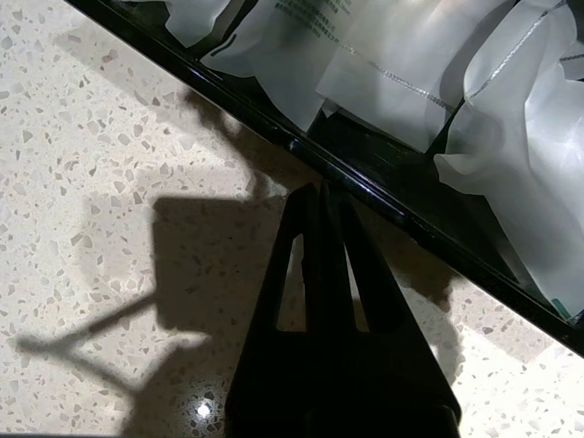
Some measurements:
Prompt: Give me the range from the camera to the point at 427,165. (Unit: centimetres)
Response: 14.4

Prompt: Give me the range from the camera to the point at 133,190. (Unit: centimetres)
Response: 16.8

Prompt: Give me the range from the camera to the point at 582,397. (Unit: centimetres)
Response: 17.5

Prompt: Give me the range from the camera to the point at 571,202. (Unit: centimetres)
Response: 12.3

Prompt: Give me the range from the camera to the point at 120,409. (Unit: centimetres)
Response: 18.2

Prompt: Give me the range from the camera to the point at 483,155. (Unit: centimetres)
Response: 12.8

